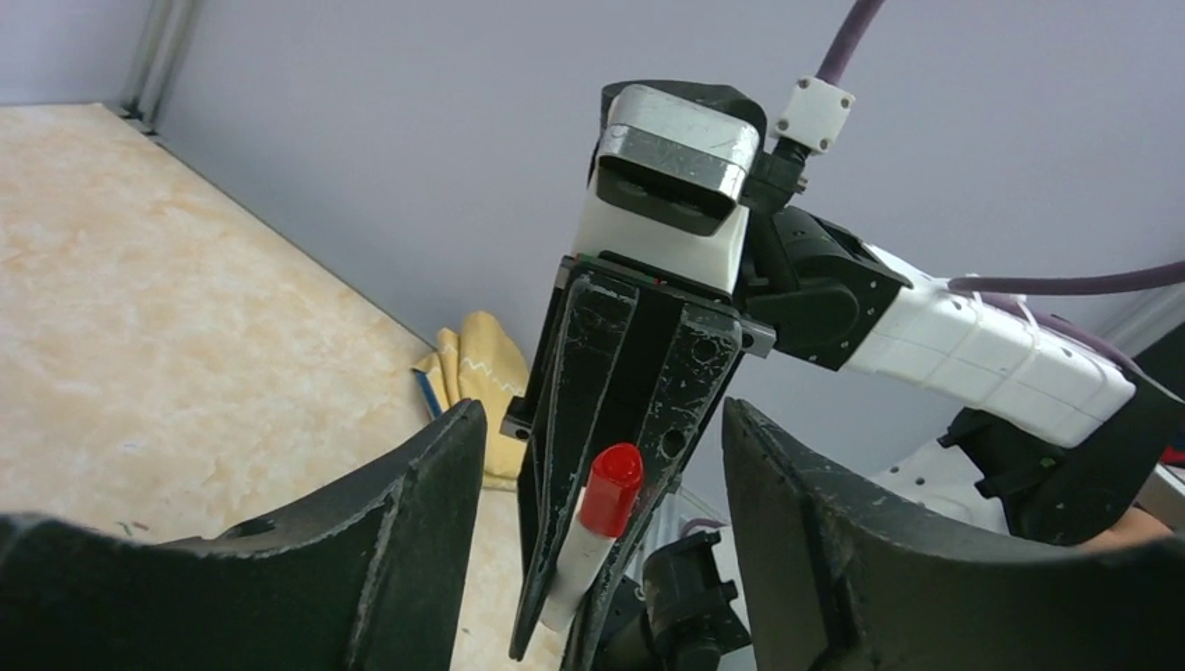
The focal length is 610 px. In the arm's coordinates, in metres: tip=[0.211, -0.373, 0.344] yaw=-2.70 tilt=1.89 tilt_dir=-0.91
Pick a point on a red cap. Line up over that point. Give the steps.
Red cap: pixel (615, 478)
Going straight down, the gripper lands: below the picture
Gap right in the picture ≈ 0.008 m
Gap up in the picture ≈ -0.011 m (measured in the arm's xy plane; from this camera angle, the point appears above the landing spot)
Picture right, in the arm's axes = (cos(yaw), sin(yaw)) = (cos(-2.70), sin(-2.70)) = (-0.904, -0.427)
Picture up, in the arm's axes = (-sin(yaw), cos(yaw)) = (0.427, -0.904)
Move = gap right × picture right + gap up × picture up = 0.008 × (-0.904, -0.427) + (-0.011) × (0.427, -0.904) = (-0.012, 0.007) m
New position = tip + move = (0.211, -0.373) + (-0.012, 0.007) = (0.199, -0.366) m
Length of the move = √((-0.012)² + 0.007²) = 0.014 m
Lined up already (within 0.02 m)? 0.014 < 0.02, so yes
